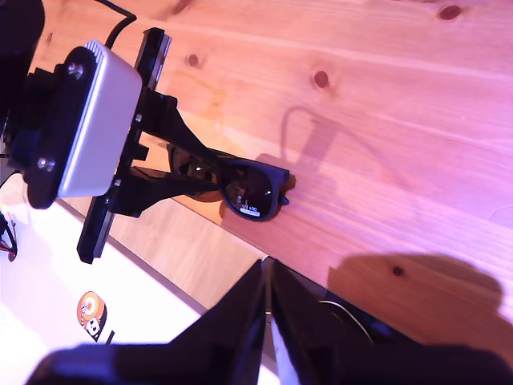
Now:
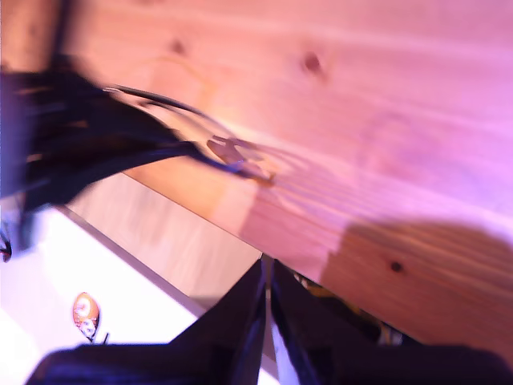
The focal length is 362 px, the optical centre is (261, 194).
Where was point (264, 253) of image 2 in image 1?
[269, 256]
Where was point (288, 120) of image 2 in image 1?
[297, 132]
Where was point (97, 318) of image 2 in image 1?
[102, 316]
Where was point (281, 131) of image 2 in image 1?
[291, 141]
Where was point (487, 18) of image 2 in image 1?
[486, 45]
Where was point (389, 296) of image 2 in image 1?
[391, 299]
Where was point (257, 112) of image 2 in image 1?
[268, 123]
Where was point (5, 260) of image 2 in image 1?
[10, 258]
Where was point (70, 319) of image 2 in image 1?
[75, 318]
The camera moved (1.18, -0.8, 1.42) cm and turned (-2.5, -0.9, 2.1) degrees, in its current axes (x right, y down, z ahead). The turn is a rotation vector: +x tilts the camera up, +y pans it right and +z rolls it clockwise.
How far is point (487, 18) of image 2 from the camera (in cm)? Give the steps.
Match in image 1: (486, 45)
Lens distortion: small
Without the rotation = (486, 45) rotated by (2.5, 0.9, -2.1) degrees = (492, 16)
Shift in x = 492 - 487 = 5 px, too small to triangulate
Depth by eye: about 22.4 cm
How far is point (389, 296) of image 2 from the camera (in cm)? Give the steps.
Match in image 1: (391, 299)
Lens distortion: small
Without the rotation = (391, 299) rotated by (2.5, 0.9, -2.1) degrees = (399, 278)
Shift in y = 278 - 296 = -18 px
Pixels from centre = 278 - 194 = 84 px
Depth = (focal length * move down - pixels from centre * move ahead) / shift = (362 * (-0.8) - 84 * 1.42) / (-18) = (-289.6 - 119.28) / (-18) = -408.88 / (-18) = 22.7 cm
